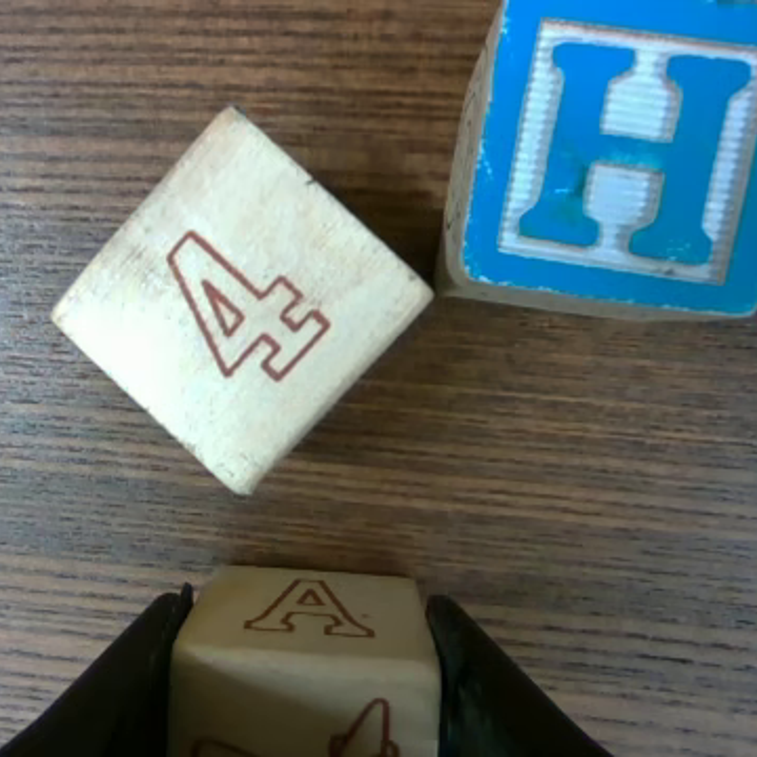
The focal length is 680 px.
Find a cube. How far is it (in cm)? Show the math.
Position in the image: (236, 305)
Edges: (142, 405), (332, 200)
Span in pixels = √((332 - 142)² + (405 - 200)²) = 280 px
Physical span ≈ 3.0 cm
Distance = focal length × physical span / span in pixels = 680 × 3.0 / 280 = 7.3 cm
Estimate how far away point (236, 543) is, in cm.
10.6
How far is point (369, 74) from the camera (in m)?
0.099
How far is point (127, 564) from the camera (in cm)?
10.8
